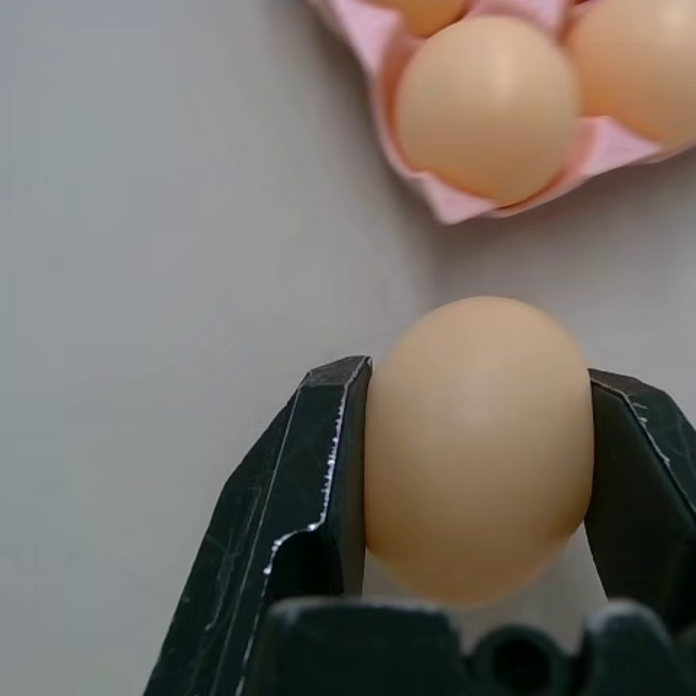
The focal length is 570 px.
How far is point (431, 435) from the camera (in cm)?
7.8
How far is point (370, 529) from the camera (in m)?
0.082
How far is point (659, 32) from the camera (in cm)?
12.5
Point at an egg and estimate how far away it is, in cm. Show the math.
Pixel: (486, 94)
Opposite edges: (406, 67), (572, 140)
Apparent span = √((572 - 406)² + (140 - 67)²) = 181 px
Physical span ≈ 3.8 cm
Distance = focal length × physical span / apparent span = 570 × 3.8 / 181 = 12.0 cm
